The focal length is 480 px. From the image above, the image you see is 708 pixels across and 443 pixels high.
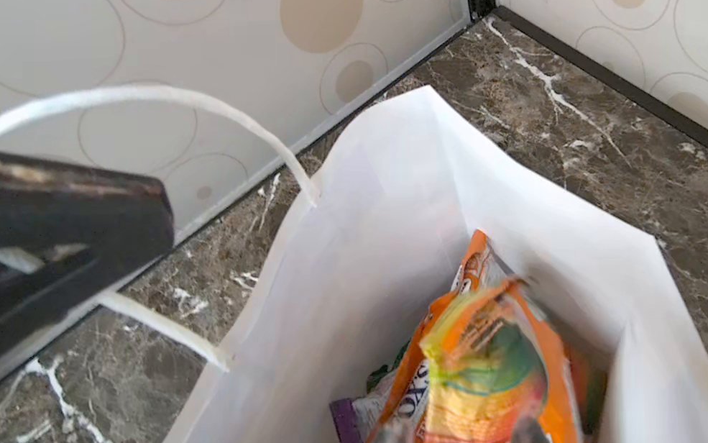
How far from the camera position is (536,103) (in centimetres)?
51.5

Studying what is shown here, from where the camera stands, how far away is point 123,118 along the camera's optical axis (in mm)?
522

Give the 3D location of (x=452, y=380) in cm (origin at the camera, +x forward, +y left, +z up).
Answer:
(19.8, -4.1, -5.9)

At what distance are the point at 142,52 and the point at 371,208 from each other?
360 millimetres

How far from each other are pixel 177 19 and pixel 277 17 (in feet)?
0.320

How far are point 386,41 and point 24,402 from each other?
51.5 cm

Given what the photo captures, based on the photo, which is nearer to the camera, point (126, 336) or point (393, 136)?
point (393, 136)

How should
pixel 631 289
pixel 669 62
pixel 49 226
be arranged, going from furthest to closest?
pixel 669 62 > pixel 631 289 > pixel 49 226

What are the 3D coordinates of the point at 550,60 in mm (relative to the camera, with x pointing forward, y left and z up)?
(537, -238, 182)

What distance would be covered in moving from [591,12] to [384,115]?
43.2 cm

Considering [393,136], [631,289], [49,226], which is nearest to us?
[49,226]

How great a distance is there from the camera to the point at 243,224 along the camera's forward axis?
0.562 m

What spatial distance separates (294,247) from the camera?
0.656 ft

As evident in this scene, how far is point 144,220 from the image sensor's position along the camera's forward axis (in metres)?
0.128

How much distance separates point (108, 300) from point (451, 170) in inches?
5.70

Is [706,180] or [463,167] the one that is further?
[706,180]

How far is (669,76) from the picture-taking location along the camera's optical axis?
45.7cm

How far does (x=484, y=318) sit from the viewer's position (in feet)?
0.694

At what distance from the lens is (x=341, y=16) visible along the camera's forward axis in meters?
0.570

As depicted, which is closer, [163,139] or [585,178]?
[585,178]

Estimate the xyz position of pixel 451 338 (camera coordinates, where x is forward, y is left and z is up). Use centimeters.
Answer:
(20.6, -4.3, -4.6)

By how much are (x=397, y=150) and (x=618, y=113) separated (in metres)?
0.375

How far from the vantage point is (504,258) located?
0.249 m
